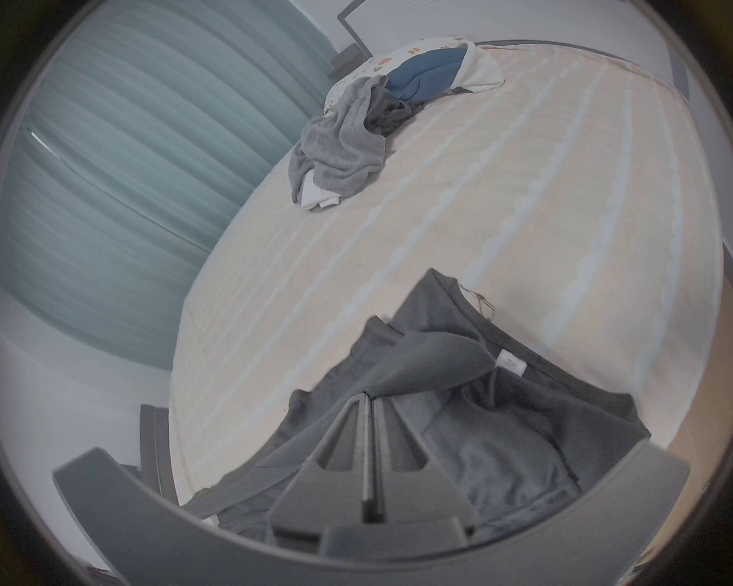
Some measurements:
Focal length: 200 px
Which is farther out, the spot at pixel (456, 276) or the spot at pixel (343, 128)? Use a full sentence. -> Comparing the spot at pixel (343, 128) and the spot at pixel (456, 276), the more distant object is the spot at pixel (343, 128).
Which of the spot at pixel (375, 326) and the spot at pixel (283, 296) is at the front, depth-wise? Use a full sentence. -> Of the spot at pixel (375, 326) and the spot at pixel (283, 296), the shallower in depth is the spot at pixel (375, 326).
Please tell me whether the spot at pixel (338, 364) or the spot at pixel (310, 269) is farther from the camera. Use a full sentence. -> Between the spot at pixel (338, 364) and the spot at pixel (310, 269), the greater distance from the camera belongs to the spot at pixel (310, 269).
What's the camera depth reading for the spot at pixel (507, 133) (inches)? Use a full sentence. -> The z-distance from the camera to the spot at pixel (507, 133) is 7.3 inches.
